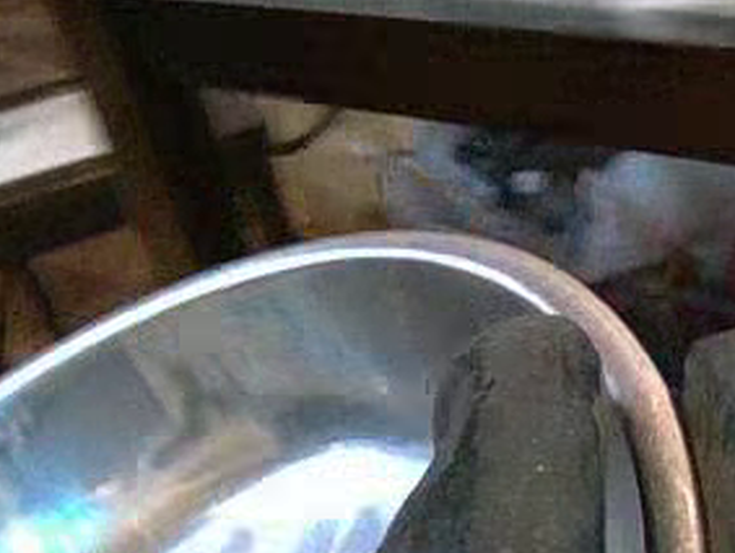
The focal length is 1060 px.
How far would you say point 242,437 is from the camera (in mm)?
187

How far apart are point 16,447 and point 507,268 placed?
9.7 cm

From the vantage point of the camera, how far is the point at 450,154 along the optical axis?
4.009ft

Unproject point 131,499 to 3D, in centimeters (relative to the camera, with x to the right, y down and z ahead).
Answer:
(-4.0, 3.9, 19.1)

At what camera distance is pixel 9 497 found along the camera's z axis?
0.627ft

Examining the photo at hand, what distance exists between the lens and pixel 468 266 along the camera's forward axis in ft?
0.470

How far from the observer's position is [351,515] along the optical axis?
0.565 feet

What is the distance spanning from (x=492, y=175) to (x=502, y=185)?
0.019 meters

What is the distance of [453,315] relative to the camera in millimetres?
149

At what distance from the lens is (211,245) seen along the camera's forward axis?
90.6 centimetres

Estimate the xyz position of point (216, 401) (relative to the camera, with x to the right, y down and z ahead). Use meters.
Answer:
(-0.025, 0.021, 0.186)

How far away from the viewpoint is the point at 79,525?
19.2 centimetres

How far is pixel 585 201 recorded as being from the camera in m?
1.131

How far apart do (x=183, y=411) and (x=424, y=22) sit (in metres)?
0.397

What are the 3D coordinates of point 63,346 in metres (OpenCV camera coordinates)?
(-0.050, 0.012, 0.189)

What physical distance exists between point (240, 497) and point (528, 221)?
95.3 cm
